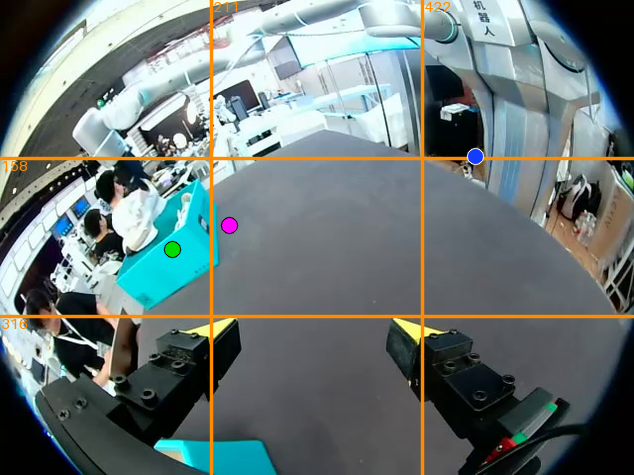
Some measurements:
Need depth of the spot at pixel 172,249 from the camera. 0.406 metres
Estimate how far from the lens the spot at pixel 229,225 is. 0.604 metres
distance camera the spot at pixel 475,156 1.673 metres
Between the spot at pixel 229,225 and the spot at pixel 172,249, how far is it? 0.219 metres
